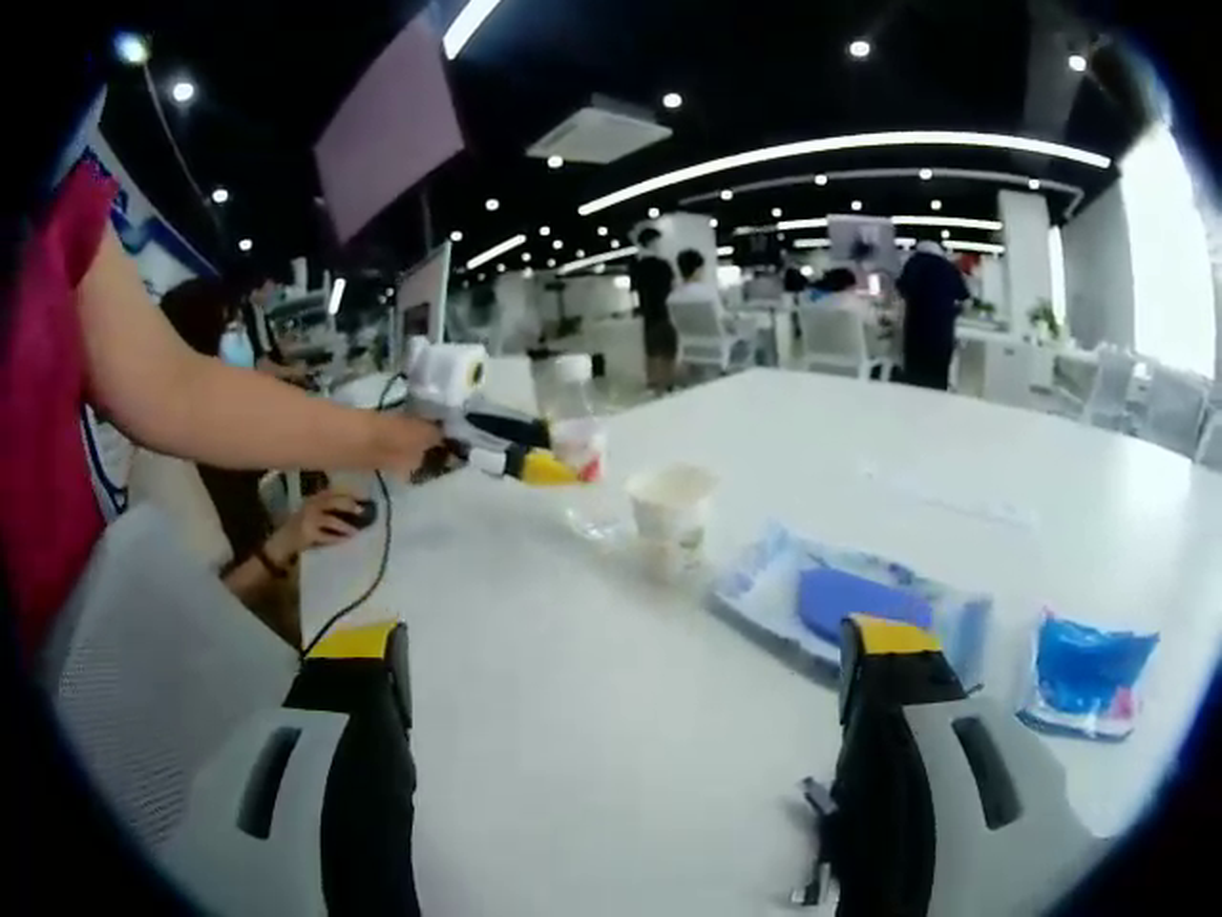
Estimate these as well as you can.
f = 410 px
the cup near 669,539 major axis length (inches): 3.4
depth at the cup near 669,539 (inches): 11.8
